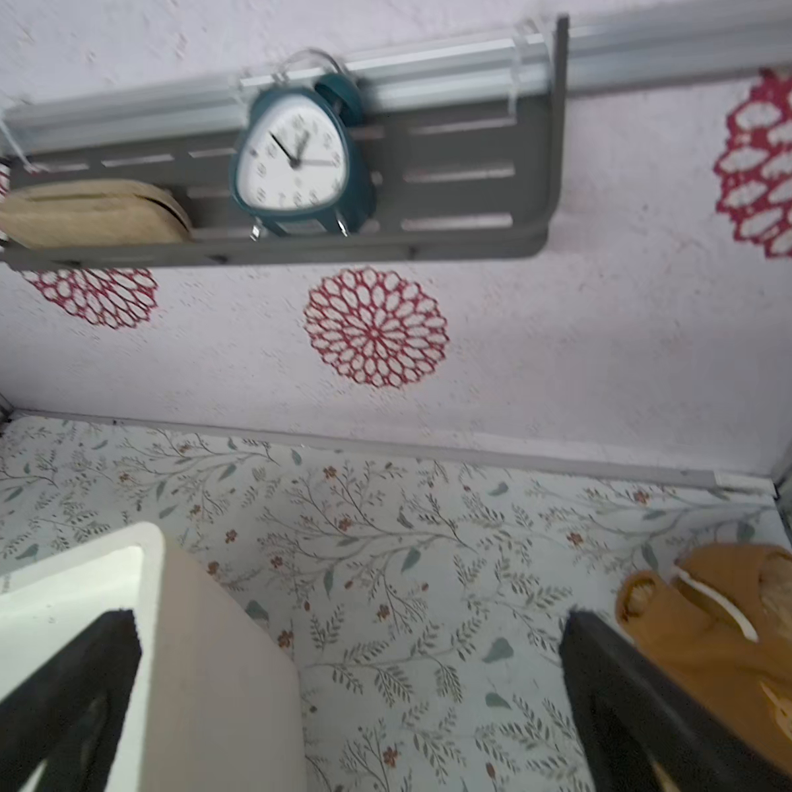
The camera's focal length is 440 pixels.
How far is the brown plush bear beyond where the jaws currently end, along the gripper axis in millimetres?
about 158 mm

